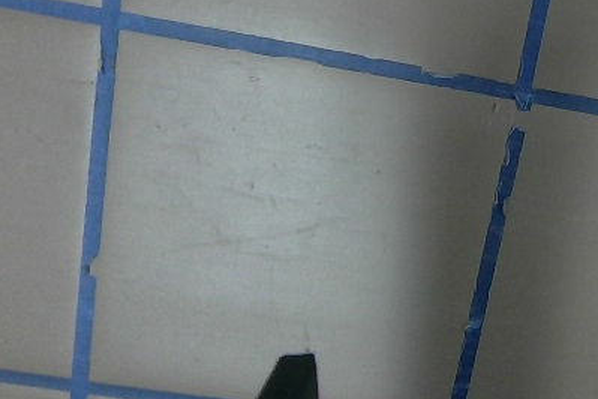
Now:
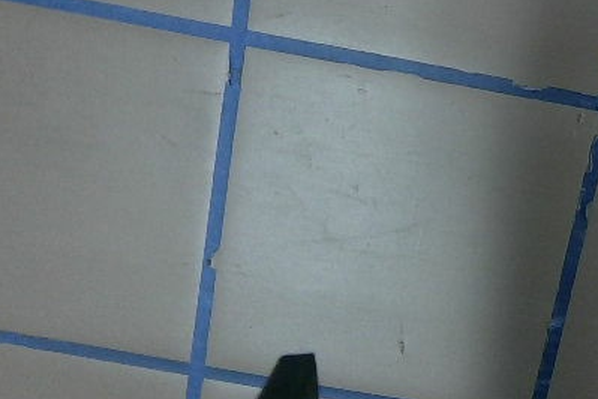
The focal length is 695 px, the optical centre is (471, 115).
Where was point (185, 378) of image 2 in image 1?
[66, 395]
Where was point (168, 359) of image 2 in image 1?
[45, 375]
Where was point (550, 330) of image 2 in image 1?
[468, 332]
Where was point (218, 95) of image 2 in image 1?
[89, 84]
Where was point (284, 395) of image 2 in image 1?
on the gripper
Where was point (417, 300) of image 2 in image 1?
[323, 305]
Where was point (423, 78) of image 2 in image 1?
[322, 65]
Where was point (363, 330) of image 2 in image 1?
[264, 339]
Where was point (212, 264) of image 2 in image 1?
[91, 271]
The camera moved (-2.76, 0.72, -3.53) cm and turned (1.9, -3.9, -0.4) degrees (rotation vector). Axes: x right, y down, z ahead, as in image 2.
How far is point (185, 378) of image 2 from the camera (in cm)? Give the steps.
Same point in image 1: (66, 395)
Lens distortion: small
With the camera's turn undone = (66, 395) rotated by (-1.9, 3.9, 0.4) degrees = (120, 409)
Parallax in x = 120 − 185 = -65 px
Pixels from centre = 120 − 471 = -351 px
Depth = (focal length × move right − pixels from centre × move ahead) ÷ parallax = (695 × (-2.76) − (-351) × (-3.53)) ÷ (-65) = (-1918.2 − 1239.03) ÷ (-65) = -3157.23 ÷ (-65) = 48.6 cm
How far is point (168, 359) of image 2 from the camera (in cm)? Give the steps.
Same point in image 1: (45, 375)
Lens distortion: small
With the camera's turn undone = (45, 375) rotated by (-1.9, 3.9, 0.4) degrees = (101, 388)
Parallax in x = 101 − 168 = -67 px
Pixels from centre = 101 − 471 = -370 px
Depth = (focal length × move right − pixels from centre × move ahead) ÷ parallax = (695 × (-2.76) − (-370) × (-3.53)) ÷ (-67) = (-1918.2 − 1306.1) ÷ (-67) = -3224.3 ÷ (-67) = 48.1 cm
